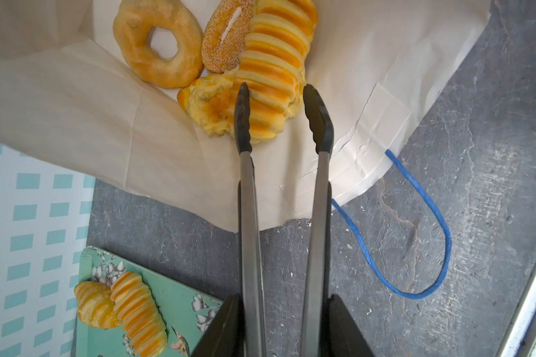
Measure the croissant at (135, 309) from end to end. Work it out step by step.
Real size: about 14.6 cm
Edge pixels: (121, 275), (156, 356)
Apparent size = sqrt((156 - 121)^2 + (356 - 275)^2) = 88 px
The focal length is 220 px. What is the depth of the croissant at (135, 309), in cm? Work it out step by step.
Distance from the camera = focal length * real size / apparent size = 220 * 14.6 / 88 = 36.5 cm
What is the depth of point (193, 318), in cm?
36.7
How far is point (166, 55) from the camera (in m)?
0.262
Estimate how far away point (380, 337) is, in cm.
25.7
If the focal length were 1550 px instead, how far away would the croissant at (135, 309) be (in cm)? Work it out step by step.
Distance from the camera = focal length * real size / apparent size = 1550 * 14.6 / 88 = 257.2 cm
